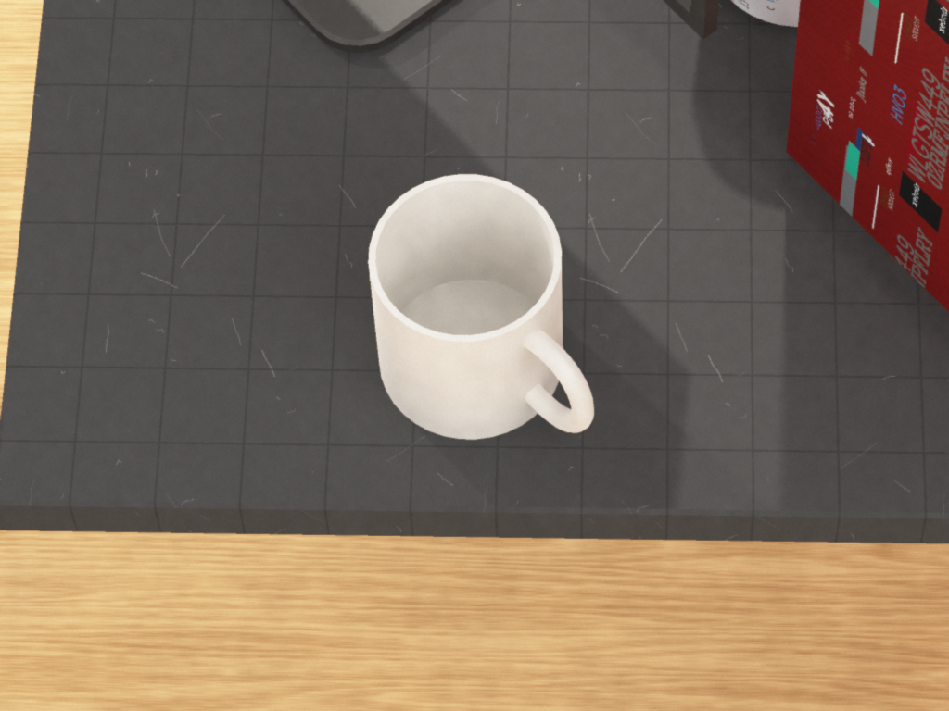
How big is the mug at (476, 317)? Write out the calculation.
Actual size: about 12.2 cm
Edge pixels: (456, 175), (493, 436)
Size in pixels = sqrt((493 - 456)^2 + (436 - 175)^2) = 264 px
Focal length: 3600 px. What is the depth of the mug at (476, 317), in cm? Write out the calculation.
Distance = focal length * actual size / size in pixels = 3600 * 12.2 / 264 = 166.4 cm
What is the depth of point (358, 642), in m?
2.259
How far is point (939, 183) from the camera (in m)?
1.572
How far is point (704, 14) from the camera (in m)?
1.549
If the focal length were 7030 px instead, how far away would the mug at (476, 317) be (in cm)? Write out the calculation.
Distance = focal length * actual size / size in pixels = 7030 * 12.2 / 264 = 324.9 cm
